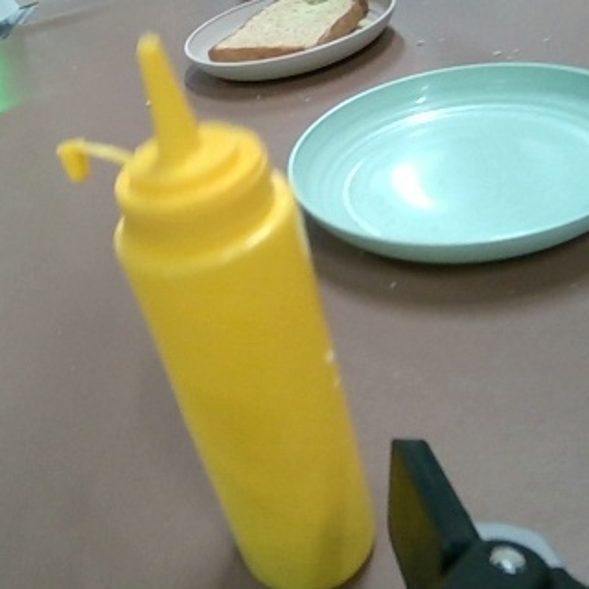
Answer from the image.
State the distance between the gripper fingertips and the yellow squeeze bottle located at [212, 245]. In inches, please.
Around 1.9 in
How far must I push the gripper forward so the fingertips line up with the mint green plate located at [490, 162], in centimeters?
Around 24.8 cm
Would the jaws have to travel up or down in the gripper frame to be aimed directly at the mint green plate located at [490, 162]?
Up
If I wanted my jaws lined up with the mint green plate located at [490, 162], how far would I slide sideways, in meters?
Right by 0.159 m
